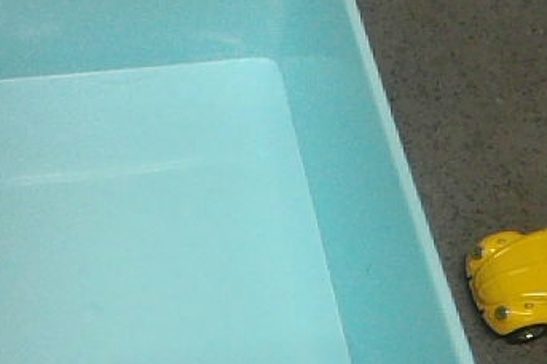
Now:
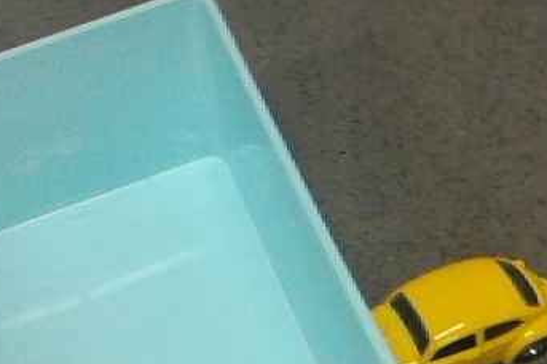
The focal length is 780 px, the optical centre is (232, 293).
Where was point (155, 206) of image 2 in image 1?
[196, 93]
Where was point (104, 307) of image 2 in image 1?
[126, 179]
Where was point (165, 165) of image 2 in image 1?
[215, 54]
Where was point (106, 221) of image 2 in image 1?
[143, 95]
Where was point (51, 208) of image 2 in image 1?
[89, 68]
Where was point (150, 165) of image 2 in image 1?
[201, 50]
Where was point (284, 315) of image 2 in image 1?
[307, 230]
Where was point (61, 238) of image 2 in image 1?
[93, 101]
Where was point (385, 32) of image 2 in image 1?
out of view
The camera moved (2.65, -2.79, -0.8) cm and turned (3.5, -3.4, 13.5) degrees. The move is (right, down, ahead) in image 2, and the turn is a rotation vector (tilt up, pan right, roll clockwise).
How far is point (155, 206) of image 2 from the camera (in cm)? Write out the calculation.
In image 1: (196, 93)
Lens distortion: small
Corrected for the turn = (196, 93) rotated by (-3.5, 3.4, -13.5) degrees = (203, 151)
Shift in y = 151 − 206 = -55 px
Pixels from centre = 151 − 293 = -142 px
Depth = (focal length × move down − pixels from centre × move ahead) / shift = (780 × (-2.79) − (-142) × (-0.8)) / (-55) = (-2176.2 − 113.6) / (-55) = -2289.8 / (-55) = 41.6 cm
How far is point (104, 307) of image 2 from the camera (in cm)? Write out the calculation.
In image 1: (126, 179)
Lens distortion: small
Corrected for the turn = (126, 179) rotated by (-3.5, 3.4, -13.5) degrees = (155, 250)
Shift in y = 250 − 307 = -57 px
Pixels from centre = 250 − 293 = -43 px
Depth = (focal length × move down − pixels from centre × move ahead) / shift = (780 × (-2.79) − (-43) × (-0.8)) / (-57) = (-2176.2 − 34.4) / (-57) = -2210.6 / (-57) = 38.8 cm
